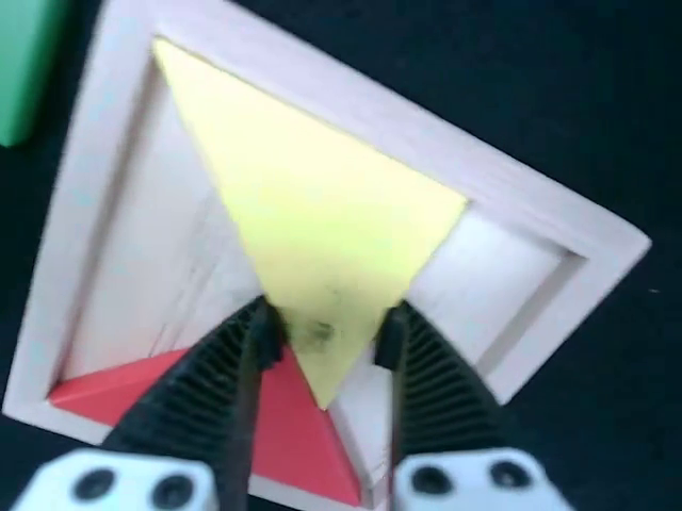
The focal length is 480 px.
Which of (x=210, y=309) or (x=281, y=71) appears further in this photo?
(x=210, y=309)

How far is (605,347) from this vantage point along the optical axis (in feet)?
0.449

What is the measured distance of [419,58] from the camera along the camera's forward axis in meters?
0.102

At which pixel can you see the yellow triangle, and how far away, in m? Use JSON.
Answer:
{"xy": [310, 213], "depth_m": 0.121}

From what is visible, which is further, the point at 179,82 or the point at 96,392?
the point at 96,392

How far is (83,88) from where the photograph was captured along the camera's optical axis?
10.5 centimetres

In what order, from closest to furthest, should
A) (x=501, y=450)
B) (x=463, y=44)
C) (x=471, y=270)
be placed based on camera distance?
(x=501, y=450) < (x=463, y=44) < (x=471, y=270)

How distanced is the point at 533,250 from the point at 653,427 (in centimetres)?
8.1

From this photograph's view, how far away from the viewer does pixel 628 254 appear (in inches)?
4.68

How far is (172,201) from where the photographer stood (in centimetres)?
12.2

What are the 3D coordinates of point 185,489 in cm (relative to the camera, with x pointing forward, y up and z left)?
(7.5, -3.7, 2.3)

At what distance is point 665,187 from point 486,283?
47mm

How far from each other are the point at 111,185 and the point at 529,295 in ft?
0.361

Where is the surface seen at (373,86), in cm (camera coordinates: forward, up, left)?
(10.3, 3.4, -0.8)

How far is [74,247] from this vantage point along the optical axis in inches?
4.87

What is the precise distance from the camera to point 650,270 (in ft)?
0.408

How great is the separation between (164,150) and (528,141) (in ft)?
0.276

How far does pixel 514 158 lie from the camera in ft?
0.366
